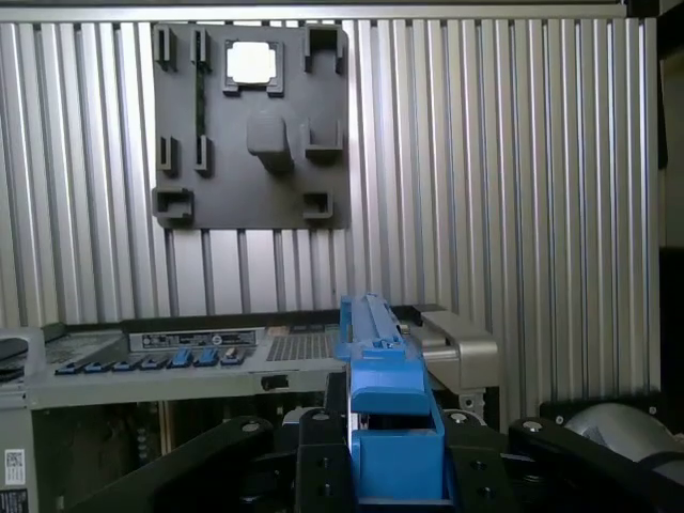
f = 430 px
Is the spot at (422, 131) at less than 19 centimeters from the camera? no
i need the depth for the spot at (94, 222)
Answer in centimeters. 45.8 centimeters
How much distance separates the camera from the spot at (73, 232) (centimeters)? 45.6 centimeters
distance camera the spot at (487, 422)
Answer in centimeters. 32.2 centimeters
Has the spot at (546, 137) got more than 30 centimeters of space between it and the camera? yes
